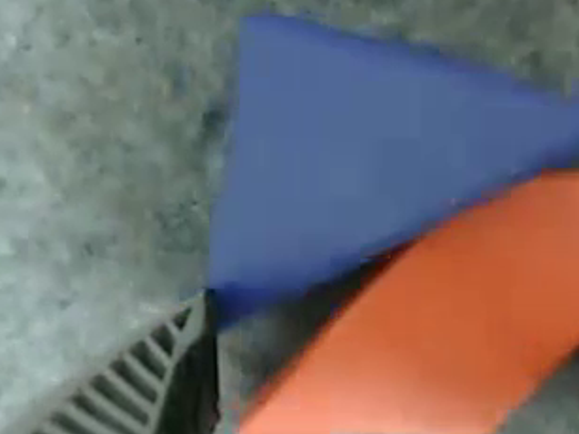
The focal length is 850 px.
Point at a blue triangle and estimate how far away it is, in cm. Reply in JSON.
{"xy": [364, 138], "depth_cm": 10.5}
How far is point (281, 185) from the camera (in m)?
0.111
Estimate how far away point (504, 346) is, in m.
0.113
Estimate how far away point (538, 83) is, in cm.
11.3
